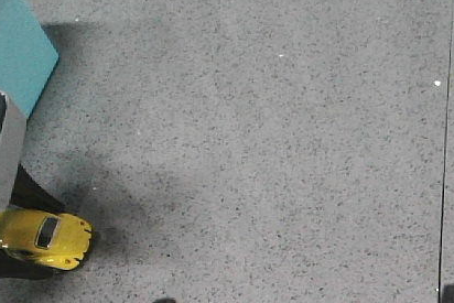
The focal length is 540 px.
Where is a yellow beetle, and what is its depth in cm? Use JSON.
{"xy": [44, 238], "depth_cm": 40.9}
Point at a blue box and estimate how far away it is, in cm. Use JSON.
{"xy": [4, 53], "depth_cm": 48.6}
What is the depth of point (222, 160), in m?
0.46
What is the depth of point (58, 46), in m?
0.58
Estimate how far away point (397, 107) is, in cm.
45.2
